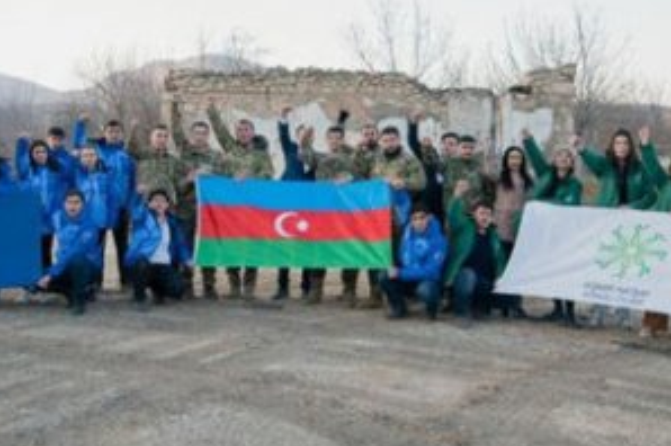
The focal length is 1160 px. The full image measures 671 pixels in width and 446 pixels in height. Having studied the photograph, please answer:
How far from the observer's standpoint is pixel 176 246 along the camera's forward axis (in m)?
11.3

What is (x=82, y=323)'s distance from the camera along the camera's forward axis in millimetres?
10035

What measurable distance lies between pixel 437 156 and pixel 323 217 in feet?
4.42

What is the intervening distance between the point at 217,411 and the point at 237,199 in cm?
471

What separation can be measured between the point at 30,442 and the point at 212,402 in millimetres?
1393

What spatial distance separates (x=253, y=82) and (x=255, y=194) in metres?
12.5

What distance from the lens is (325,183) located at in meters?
11.7

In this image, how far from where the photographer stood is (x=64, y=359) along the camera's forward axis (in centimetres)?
851

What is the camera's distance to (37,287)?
36.4 ft

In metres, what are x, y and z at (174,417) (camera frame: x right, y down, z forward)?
(-0.97, 1.17, 7.01)

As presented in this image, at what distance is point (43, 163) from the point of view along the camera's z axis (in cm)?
1138

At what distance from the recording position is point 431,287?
35.4 feet

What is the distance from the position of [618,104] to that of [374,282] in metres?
28.4

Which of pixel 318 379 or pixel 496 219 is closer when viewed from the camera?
pixel 318 379

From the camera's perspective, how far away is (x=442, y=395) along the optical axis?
25.8 ft

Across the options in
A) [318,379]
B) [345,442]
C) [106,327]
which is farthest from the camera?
[106,327]

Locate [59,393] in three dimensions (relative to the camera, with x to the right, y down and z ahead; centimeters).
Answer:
(-179, 110, 749)

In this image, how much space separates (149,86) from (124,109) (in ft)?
11.4

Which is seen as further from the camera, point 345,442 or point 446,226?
point 446,226

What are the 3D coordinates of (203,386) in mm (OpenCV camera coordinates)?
(-886, 1094, 7828)

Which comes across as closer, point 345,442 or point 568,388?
point 345,442

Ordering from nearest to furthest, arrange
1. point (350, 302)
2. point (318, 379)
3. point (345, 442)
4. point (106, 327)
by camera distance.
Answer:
1. point (345, 442)
2. point (318, 379)
3. point (106, 327)
4. point (350, 302)

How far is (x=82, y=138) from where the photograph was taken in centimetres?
1151
